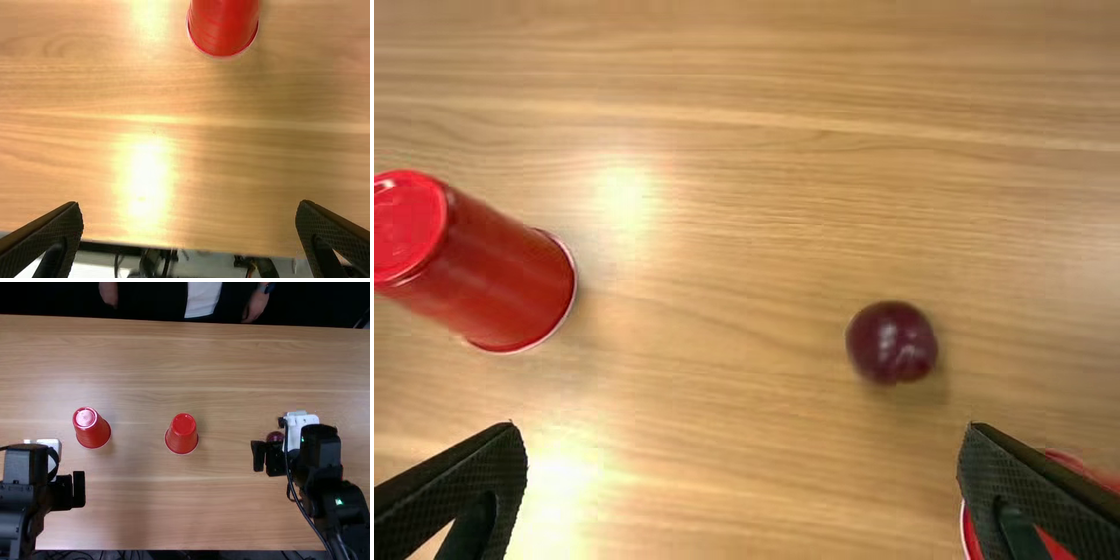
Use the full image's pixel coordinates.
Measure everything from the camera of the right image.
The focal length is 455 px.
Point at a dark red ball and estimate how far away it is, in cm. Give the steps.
Position in the image: (892, 343)
Edge pixels: (846, 347), (936, 336)
Span in pixels = √((936 − 846)² + (347 − 336)²) = 91 px
Physical span ≈ 5.2 cm
Distance = focal length × physical span / span in pixels = 455 × 5.2 / 91 = 26.0 cm
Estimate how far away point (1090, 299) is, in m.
0.298
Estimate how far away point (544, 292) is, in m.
0.294
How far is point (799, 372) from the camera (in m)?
0.298
